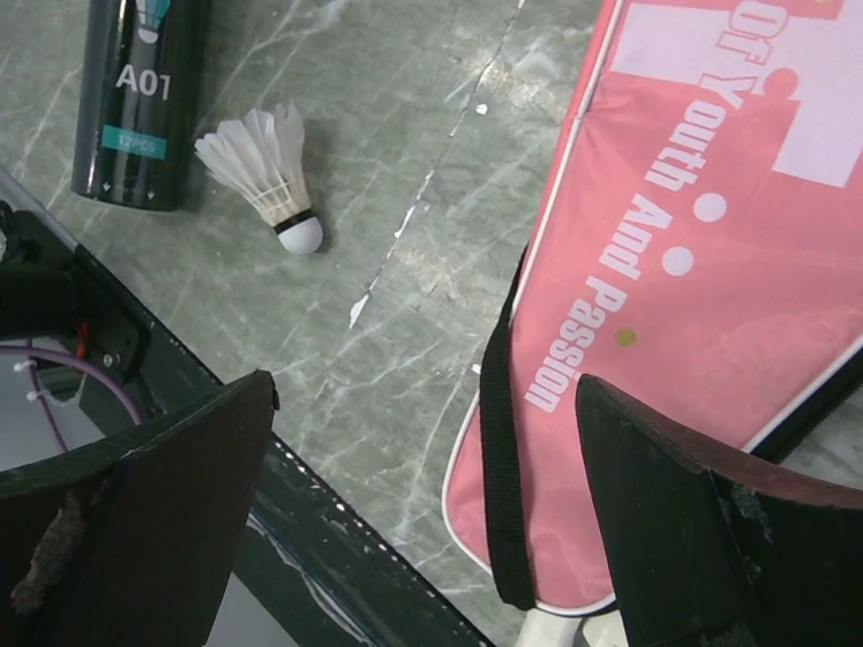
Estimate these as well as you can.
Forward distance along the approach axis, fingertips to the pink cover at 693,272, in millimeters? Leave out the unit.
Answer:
71
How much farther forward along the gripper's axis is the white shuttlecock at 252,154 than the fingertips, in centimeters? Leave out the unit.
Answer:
18.1
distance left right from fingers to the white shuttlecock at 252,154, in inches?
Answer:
left: 4.1
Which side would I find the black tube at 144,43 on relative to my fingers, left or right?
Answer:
left
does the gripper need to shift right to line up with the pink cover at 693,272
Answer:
yes
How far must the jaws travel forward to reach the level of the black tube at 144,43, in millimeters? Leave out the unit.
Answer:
256
